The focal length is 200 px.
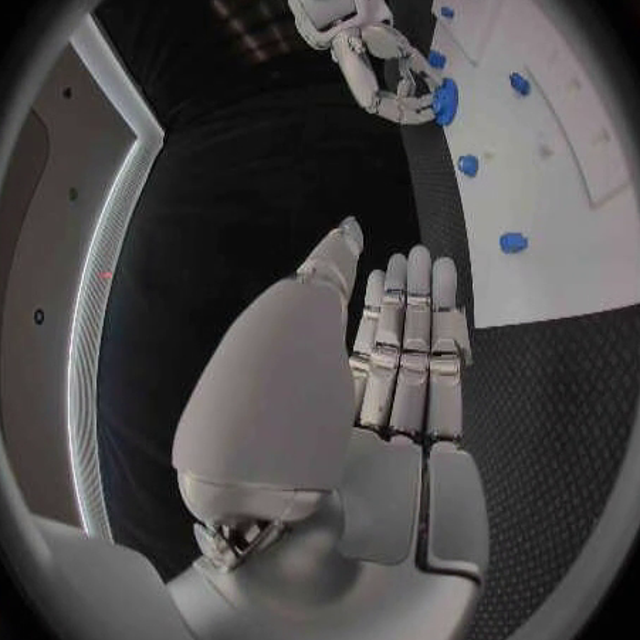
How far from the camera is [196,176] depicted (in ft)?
3.278

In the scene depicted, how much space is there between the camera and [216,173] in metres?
0.959

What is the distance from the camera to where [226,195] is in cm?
90.0

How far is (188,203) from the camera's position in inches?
37.64

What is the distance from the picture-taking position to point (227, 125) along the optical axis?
3.485 ft
